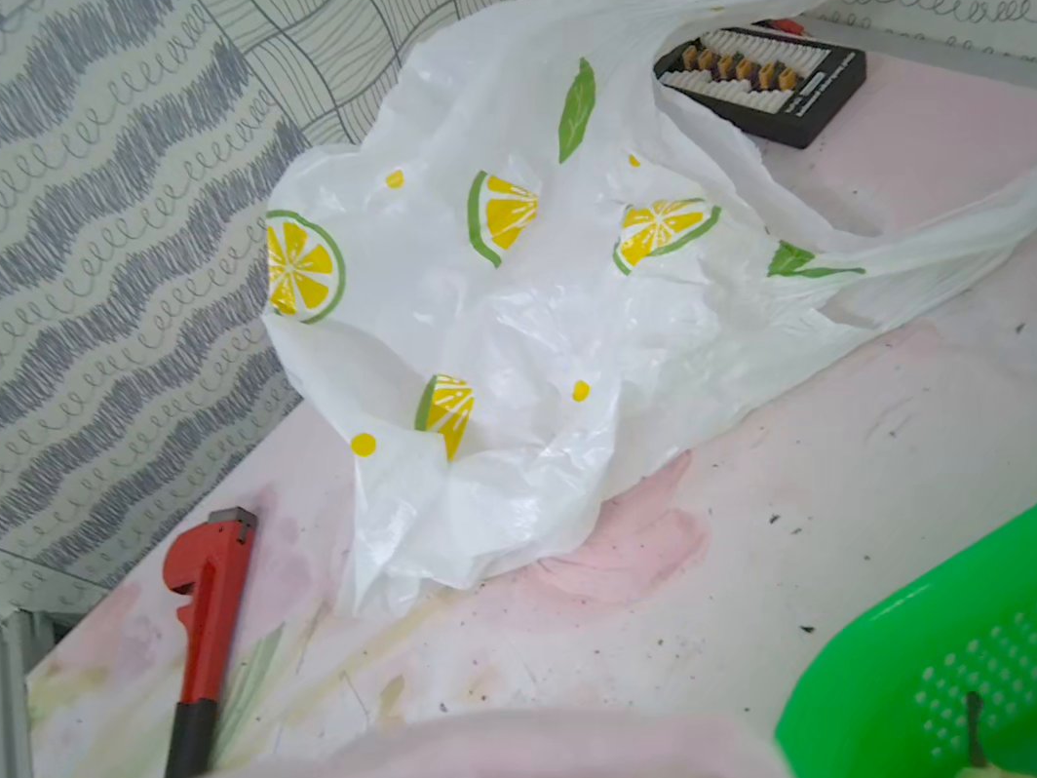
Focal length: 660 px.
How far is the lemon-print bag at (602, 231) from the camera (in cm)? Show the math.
Real span ≈ 28.0 cm
Opposite edges: (462, 20), (731, 425)
Span in the image = √((731 − 462)² + (425 − 20)²) = 486 px
Depth = focal length × real span ÷ span in the image = 660 × 28.0 ÷ 486 = 38.0 cm
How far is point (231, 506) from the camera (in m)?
0.470
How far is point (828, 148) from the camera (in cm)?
41.2
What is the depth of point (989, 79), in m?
0.398
